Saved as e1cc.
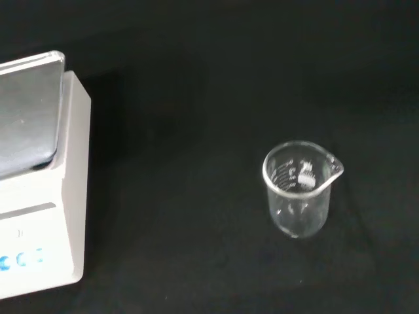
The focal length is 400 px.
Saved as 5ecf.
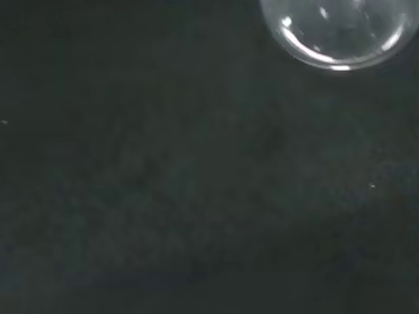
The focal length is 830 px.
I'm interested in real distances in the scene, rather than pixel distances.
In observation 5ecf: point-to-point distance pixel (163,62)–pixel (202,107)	2 centimetres
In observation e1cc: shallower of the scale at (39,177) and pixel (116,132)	the scale at (39,177)
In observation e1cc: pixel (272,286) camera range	33 centimetres
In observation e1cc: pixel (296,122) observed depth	42 centimetres
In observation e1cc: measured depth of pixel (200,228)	37 centimetres
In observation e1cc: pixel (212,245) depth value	36 centimetres
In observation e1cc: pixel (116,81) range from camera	51 centimetres
